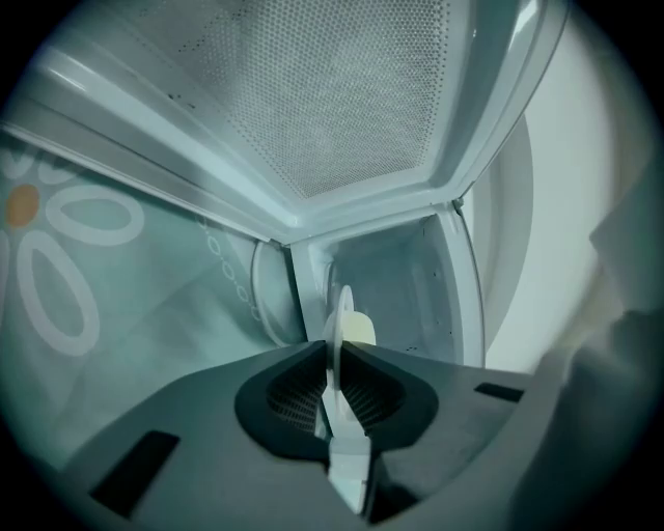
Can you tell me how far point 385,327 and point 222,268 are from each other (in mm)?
423

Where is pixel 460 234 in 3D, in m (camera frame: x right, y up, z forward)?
(0.164, 0.039, 0.165)

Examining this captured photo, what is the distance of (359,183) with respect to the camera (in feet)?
0.433

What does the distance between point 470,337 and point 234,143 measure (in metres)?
0.301

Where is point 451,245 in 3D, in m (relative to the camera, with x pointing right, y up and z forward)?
(0.151, 0.025, 0.168)

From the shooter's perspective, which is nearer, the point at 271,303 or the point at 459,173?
the point at 459,173

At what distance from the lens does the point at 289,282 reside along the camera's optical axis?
0.780 ft

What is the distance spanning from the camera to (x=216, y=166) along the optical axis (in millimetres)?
74

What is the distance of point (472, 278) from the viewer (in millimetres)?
157

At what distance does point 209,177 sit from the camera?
3.00 inches

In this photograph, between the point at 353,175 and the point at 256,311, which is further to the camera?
the point at 256,311

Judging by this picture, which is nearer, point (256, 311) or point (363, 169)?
point (363, 169)

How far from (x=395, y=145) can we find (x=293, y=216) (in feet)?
0.378

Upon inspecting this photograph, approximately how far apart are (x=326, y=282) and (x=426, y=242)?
18.4 centimetres

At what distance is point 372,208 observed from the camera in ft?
0.535

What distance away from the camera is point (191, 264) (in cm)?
10.0

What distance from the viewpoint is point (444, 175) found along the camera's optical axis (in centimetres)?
11.7
